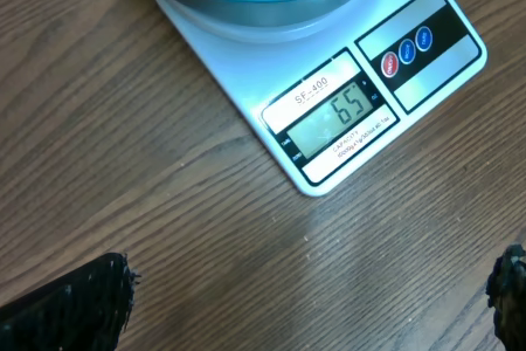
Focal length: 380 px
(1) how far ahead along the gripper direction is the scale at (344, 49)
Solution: 6.2in
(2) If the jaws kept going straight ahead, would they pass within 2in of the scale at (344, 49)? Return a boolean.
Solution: true
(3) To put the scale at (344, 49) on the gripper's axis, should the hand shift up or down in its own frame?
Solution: up
